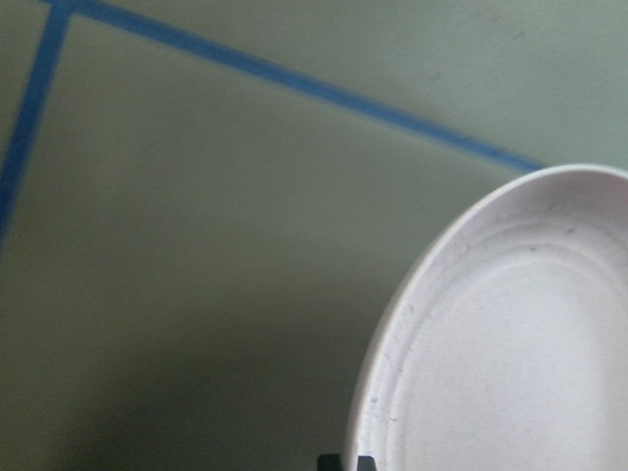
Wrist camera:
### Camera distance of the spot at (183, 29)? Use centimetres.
23.2 centimeters

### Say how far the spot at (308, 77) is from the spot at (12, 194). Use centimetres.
15.9 centimeters

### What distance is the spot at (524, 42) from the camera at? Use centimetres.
29.7 centimeters

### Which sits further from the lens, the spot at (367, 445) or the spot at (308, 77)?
The spot at (308, 77)

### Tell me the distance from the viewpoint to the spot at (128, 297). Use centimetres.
22.6 centimeters

